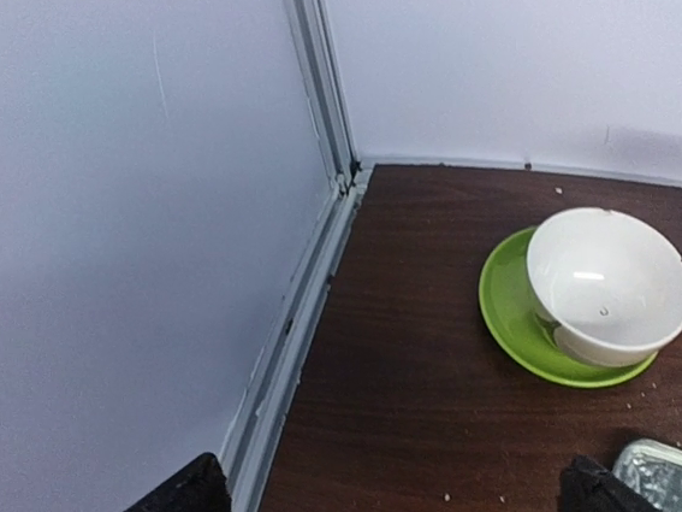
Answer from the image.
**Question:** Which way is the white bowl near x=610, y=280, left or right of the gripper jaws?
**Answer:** right

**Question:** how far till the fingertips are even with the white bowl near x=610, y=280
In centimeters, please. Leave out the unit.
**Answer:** 19.0

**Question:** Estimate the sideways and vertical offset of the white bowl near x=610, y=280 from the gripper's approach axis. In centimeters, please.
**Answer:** right: 16.6 and down: 3.2

